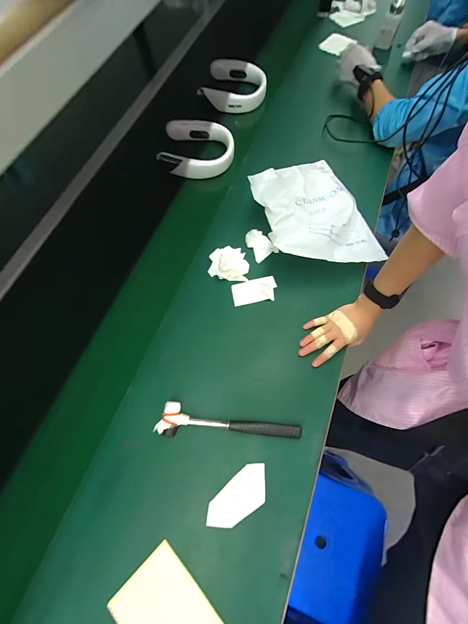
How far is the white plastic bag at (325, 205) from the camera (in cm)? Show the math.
Endpoints: (248, 176), (386, 258)
Actual size ≈ 38.1 cm
Apparent size = √((386 - 248)² + (258 - 176)²) = 161 px
Focal length ≈ 260 px
Distance from the camera = focal length · actual size / apparent size = 260 · 38.1 / 161 = 61.5 cm
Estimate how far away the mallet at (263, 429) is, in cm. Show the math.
Endpoints: (163, 410), (301, 437)
Actual size ≈ 26.1 cm
Apparent size = √((301 - 163)² + (437 - 410)²) = 141 px
Distance from the camera = focal length · actual size / apparent size = 260 · 26.1 / 141 = 48.1 cm
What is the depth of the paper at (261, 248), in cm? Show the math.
Endpoints: (251, 230), (267, 257)
Actual size ≈ 7.7 cm
Apparent size = √((267 - 251)² + (257 - 230)²) = 31 px
Distance from the camera = focal length · actual size / apparent size = 260 · 7.7 / 31 = 64.6 cm
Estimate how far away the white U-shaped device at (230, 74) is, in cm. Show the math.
Endpoints: (198, 90), (266, 90)
Actual size ≈ 22.7 cm
Apparent size = 266 - 198 = 68 px
Distance from the camera = focal length · actual size / apparent size = 260 · 22.7 / 68 = 86.8 cm
